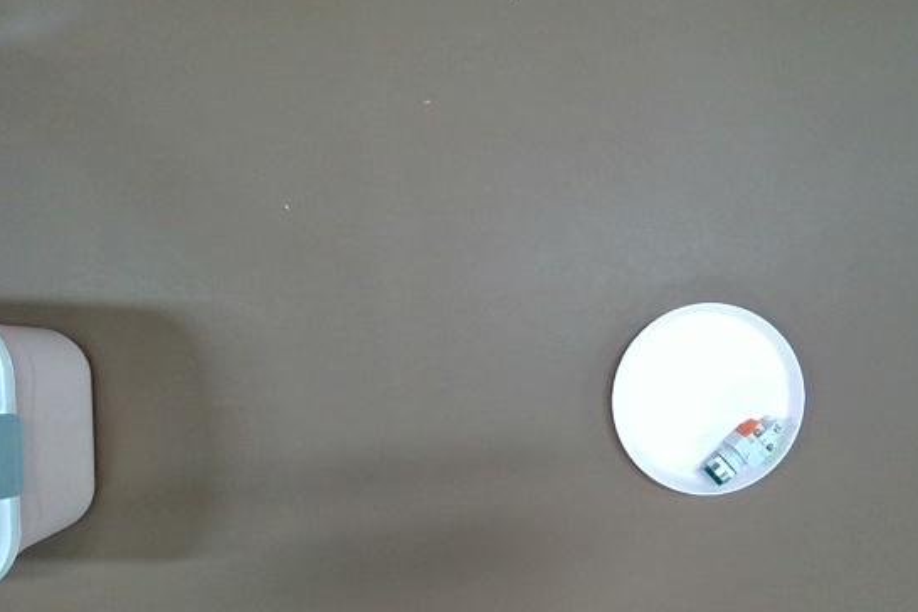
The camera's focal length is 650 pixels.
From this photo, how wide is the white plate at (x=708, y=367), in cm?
18 cm
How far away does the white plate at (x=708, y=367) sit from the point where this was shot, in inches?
25 in
